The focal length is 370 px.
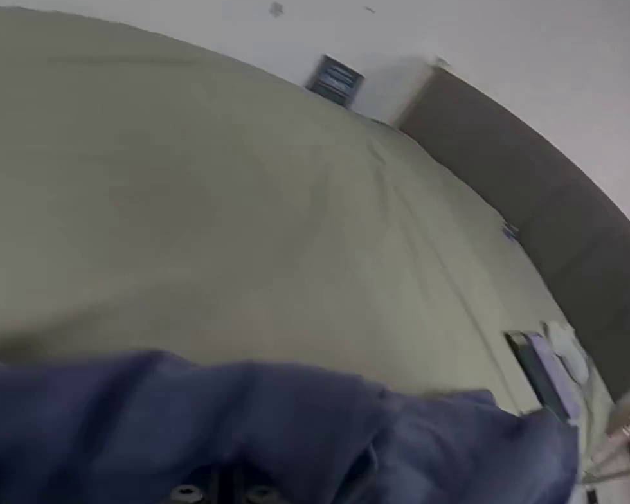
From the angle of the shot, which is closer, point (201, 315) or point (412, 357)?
point (201, 315)

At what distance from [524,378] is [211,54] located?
2.821 ft

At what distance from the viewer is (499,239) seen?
0.86 metres

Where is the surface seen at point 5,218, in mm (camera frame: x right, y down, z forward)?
(-164, -25, 149)

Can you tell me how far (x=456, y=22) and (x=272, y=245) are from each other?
1.37 meters

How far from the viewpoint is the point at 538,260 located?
821 millimetres

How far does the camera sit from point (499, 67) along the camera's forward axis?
4.502 feet

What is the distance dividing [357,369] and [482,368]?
0.697ft

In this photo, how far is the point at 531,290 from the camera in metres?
0.75

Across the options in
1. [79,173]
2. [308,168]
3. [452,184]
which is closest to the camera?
[79,173]

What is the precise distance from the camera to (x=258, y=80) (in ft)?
2.44

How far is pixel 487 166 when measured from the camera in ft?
3.23

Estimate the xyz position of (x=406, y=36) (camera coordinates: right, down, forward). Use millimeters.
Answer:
(355, -764, 1161)

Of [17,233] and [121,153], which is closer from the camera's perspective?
[17,233]

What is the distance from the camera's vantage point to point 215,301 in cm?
20.2

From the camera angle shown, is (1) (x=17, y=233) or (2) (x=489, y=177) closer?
(1) (x=17, y=233)

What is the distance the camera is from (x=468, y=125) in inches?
41.78

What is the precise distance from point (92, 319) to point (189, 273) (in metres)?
0.07

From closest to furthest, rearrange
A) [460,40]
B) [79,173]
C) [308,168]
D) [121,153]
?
[79,173], [121,153], [308,168], [460,40]

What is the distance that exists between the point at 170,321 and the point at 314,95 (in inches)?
37.28

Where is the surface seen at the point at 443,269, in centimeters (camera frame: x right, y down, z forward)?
(17.7, 2.0, 48.8)

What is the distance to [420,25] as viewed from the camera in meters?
1.14

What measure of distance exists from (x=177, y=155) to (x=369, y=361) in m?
0.23
